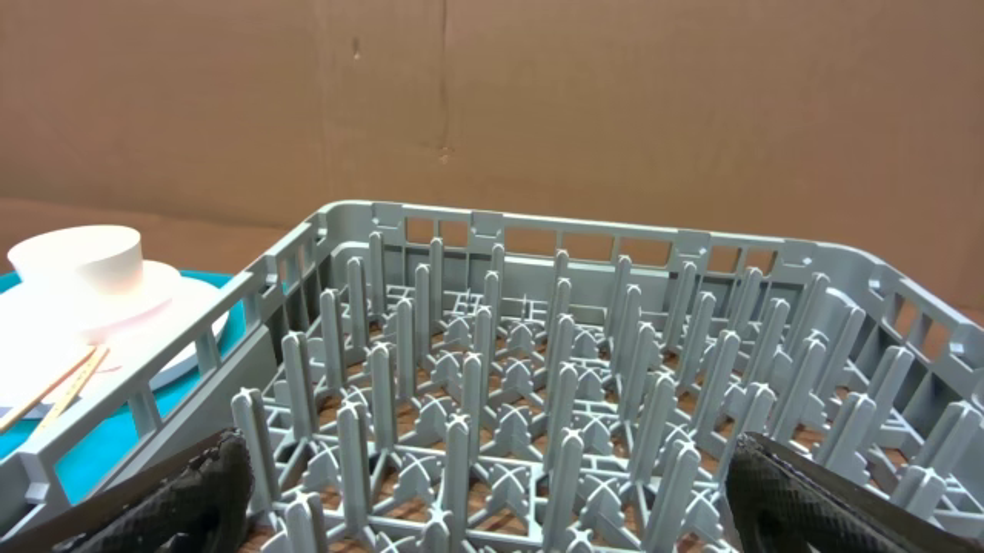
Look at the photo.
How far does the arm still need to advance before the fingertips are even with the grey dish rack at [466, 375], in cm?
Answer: approximately 15.5cm
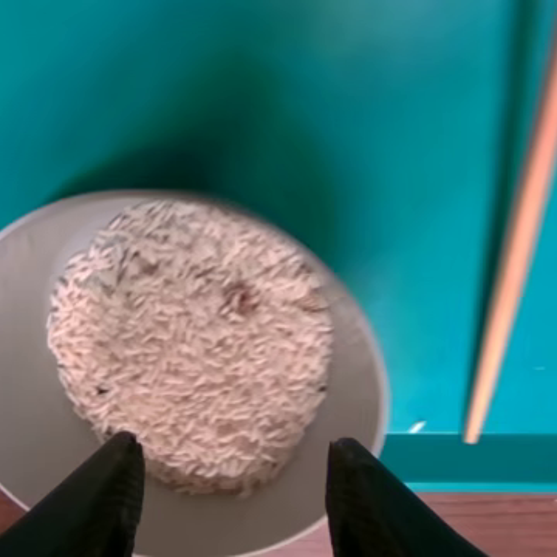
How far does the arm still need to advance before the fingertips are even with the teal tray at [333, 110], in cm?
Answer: approximately 7.9cm
